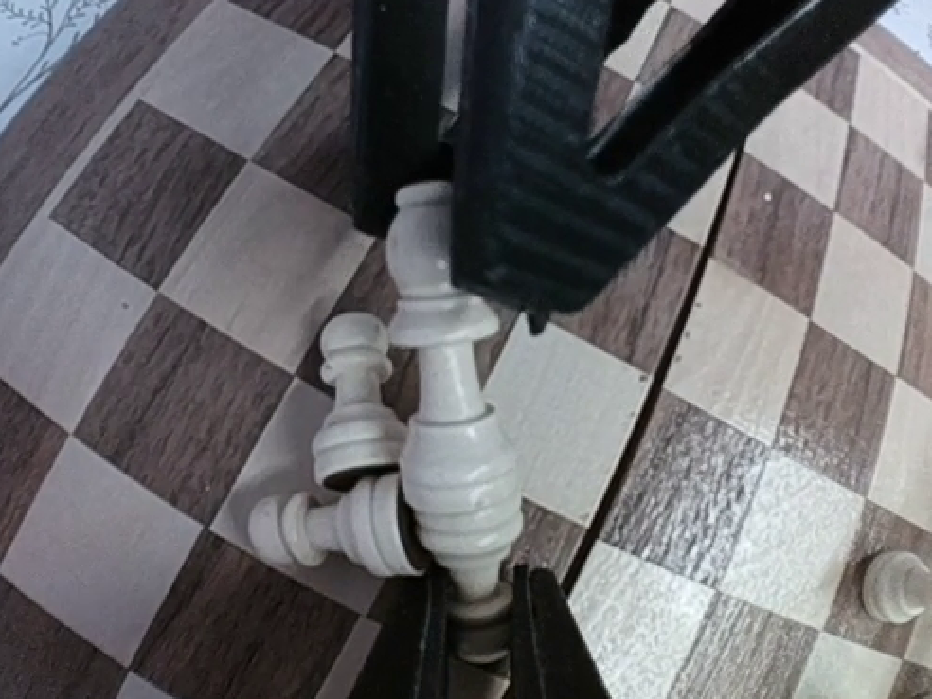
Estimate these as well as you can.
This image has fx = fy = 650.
Is the pawn near <902, 588> less than 20 cm from where the fingers end? Return a boolean.
Answer: true
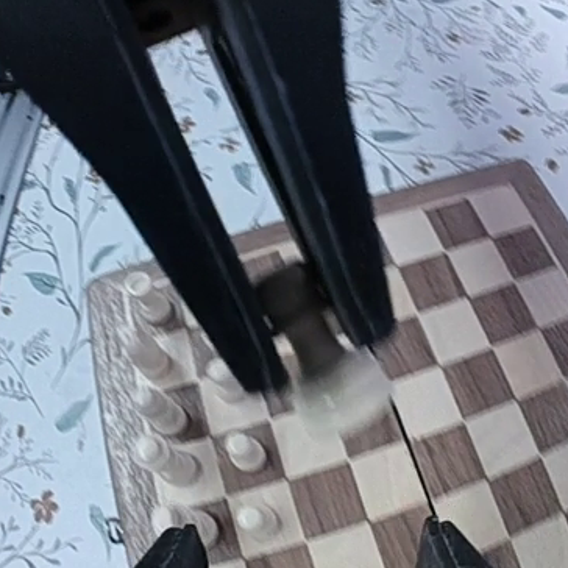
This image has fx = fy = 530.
Is the pawn near <247, 453> less than 10 cm from where the fingers end? Return a boolean.
Answer: false
